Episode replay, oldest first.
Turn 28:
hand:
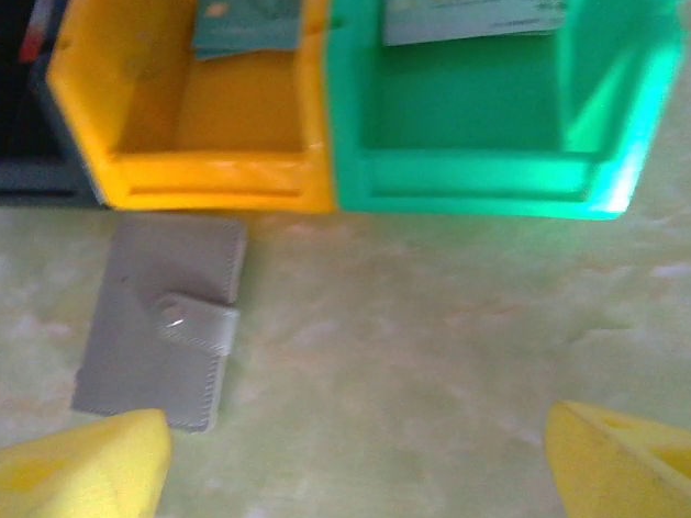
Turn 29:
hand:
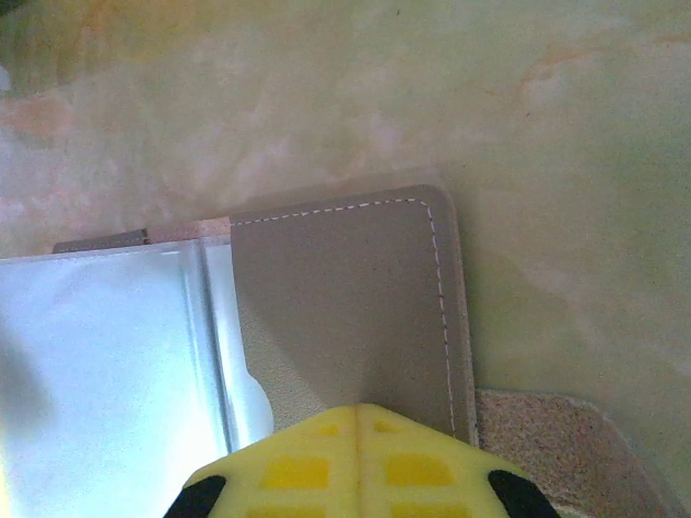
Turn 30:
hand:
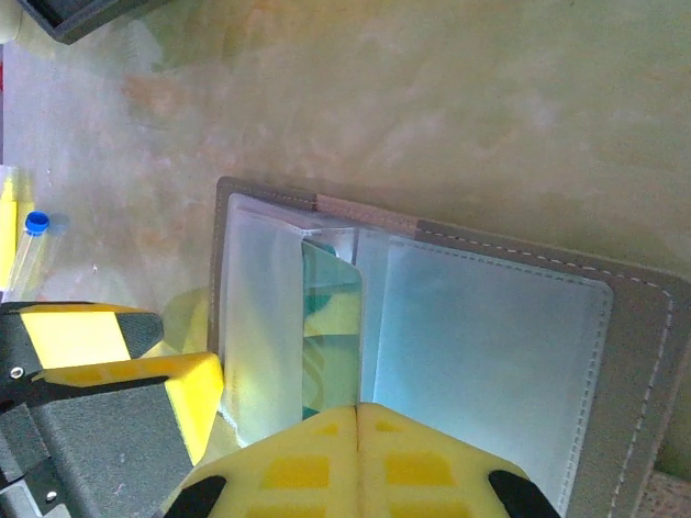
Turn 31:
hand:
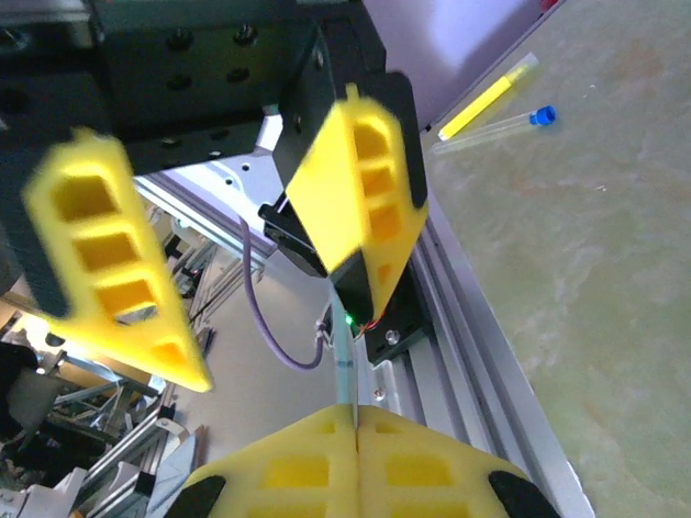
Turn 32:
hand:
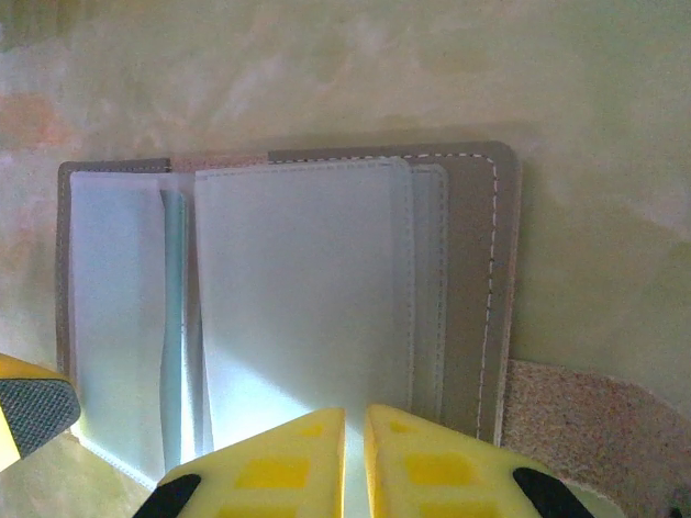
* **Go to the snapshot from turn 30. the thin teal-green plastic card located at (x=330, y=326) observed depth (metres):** 0.125
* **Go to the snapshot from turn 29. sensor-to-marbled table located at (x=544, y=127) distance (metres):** 0.073
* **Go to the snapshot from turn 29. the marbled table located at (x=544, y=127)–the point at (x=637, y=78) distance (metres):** 0.014
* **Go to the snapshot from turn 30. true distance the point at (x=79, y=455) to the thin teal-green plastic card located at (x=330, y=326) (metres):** 0.084
